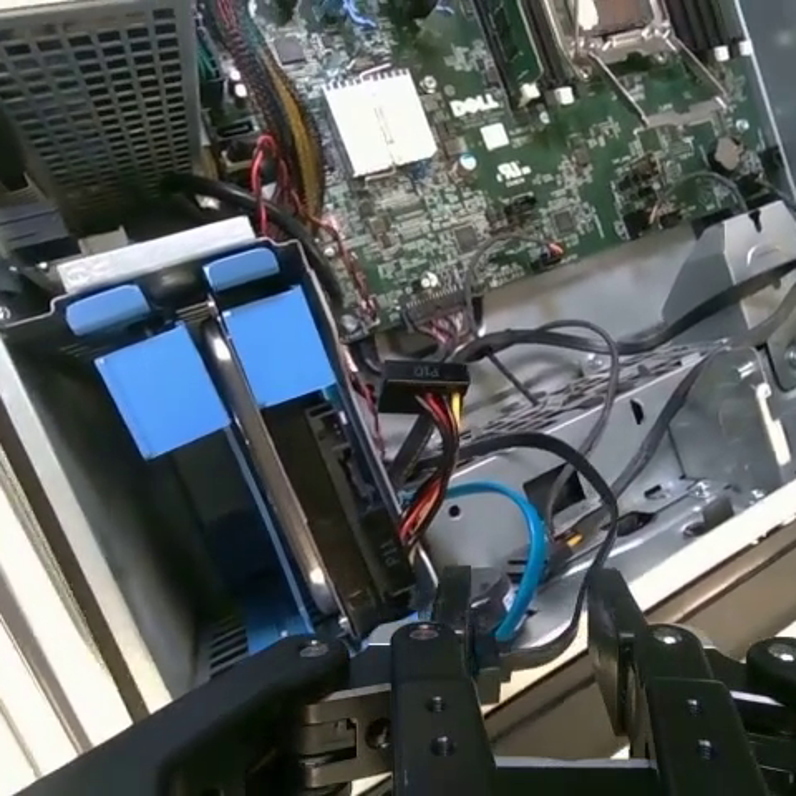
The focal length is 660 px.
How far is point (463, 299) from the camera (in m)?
0.330
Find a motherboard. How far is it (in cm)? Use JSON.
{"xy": [468, 136], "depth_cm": 33.7}
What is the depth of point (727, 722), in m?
0.085
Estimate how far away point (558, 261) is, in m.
0.348
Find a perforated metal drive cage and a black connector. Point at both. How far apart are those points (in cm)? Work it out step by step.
Perforated metal drive cage: pixel (92, 78), depth ≈ 17.5 cm
Black connector: pixel (408, 380), depth ≈ 17.3 cm
Gap across the image ≈ 11.8 cm
Depth gap = 17.5 − 17.3 = 0.2 cm
Total distance = √(gap across the image² + depth gap²) = √(11.8² + 0.2²) = 11.8 cm
